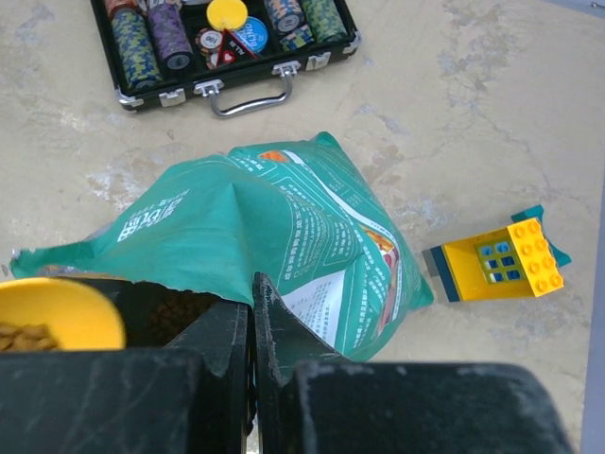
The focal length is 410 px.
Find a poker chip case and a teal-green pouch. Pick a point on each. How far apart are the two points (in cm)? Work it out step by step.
Poker chip case: at (173, 65), depth ≈ 48.3 cm
Teal-green pouch: at (271, 210), depth ≈ 15.3 cm
Gap across the image ≈ 21.5 cm
Depth gap = 48.3 - 15.3 = 33.0 cm
Distance = √(gap across the image² + depth gap²) = √(21.5² + 33.0²) = 39.4 cm
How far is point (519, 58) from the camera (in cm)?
55.4
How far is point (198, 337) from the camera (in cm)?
9.0
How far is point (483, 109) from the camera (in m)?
0.533
